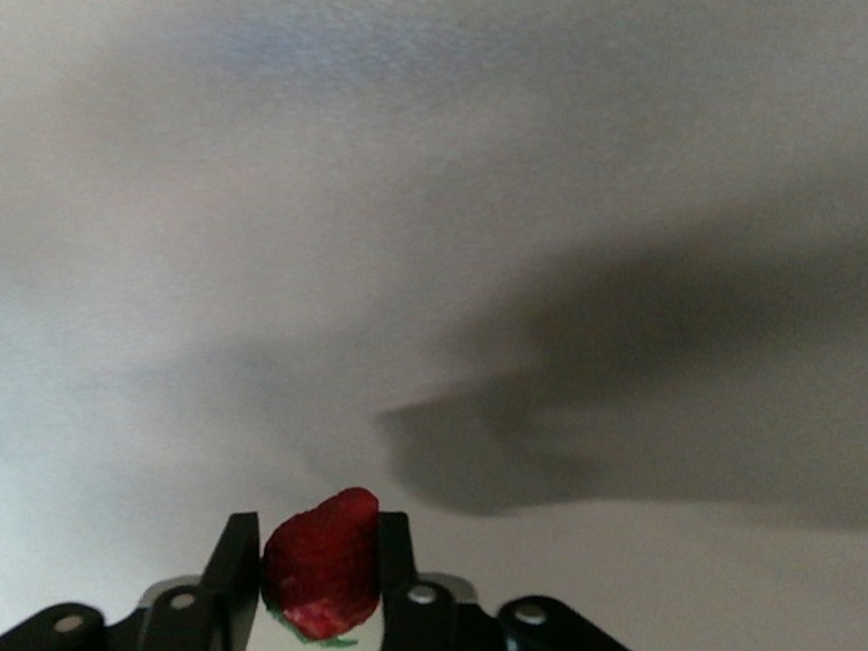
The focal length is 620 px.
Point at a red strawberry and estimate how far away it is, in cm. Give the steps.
Pixel: (320, 577)
Edge pixels: (321, 505), (321, 638)
Span in the image = 638 - 505 = 133 px
True span ≈ 3.0 cm
Depth = focal length * true span / span in the image = 620 * 3.0 / 133 = 14.0 cm
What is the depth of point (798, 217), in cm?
9.7
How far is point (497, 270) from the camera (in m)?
0.128
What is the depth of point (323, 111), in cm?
12.6
